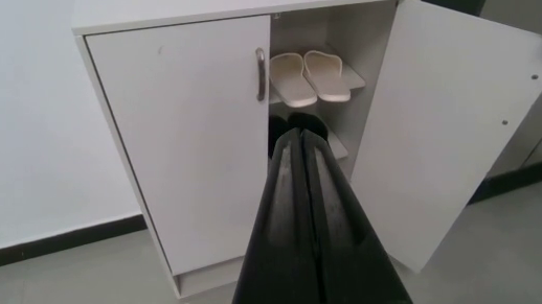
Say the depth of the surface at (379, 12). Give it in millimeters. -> Maybe 670mm.
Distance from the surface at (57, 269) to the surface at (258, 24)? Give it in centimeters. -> approx 100.7cm
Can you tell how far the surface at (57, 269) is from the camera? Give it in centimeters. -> About 105.6cm.
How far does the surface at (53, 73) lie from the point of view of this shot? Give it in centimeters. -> I'd say 74.8cm.
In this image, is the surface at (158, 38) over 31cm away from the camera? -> Yes.
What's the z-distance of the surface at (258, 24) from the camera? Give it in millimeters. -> About 508mm.
